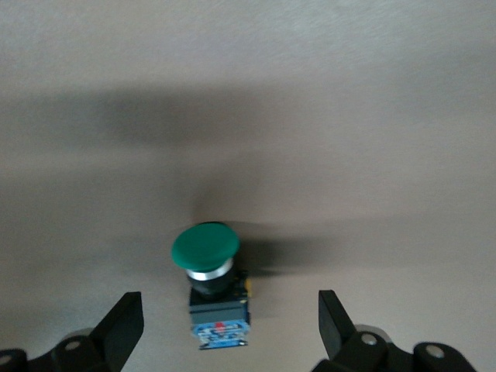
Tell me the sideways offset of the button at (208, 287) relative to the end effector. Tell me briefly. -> 13 mm left to line up with the button at (208, 287).
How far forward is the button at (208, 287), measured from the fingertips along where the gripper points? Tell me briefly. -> Roughly 7 mm.
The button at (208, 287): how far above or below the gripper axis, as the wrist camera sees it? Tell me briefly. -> That's 2 mm up, gripper frame.
